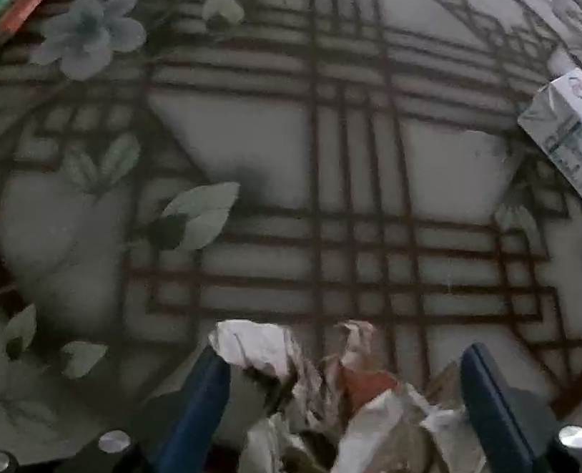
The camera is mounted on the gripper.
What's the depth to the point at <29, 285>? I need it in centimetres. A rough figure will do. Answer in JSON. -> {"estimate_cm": 15}
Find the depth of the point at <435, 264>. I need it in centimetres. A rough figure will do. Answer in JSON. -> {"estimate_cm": 18}
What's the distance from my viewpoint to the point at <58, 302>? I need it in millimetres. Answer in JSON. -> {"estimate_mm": 153}
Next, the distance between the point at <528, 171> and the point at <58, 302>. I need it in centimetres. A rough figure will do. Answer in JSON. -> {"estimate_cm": 24}
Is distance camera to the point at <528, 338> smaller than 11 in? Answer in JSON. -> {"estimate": true}
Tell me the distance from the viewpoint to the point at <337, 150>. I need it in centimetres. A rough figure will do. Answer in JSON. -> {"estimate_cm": 20}
